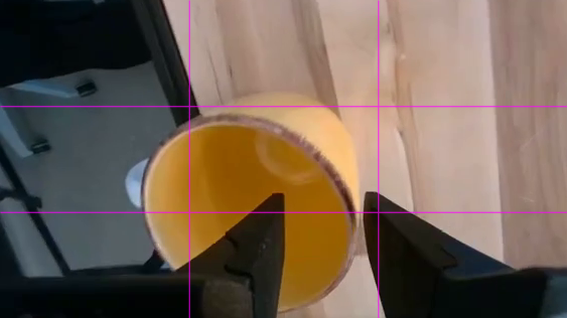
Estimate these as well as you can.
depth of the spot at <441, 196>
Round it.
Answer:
0.2 meters
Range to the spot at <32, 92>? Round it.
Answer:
1.3 meters
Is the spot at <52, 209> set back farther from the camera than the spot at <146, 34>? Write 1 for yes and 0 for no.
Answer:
1
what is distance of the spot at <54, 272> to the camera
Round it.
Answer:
1.7 meters
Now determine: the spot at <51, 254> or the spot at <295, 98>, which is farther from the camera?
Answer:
the spot at <51, 254>
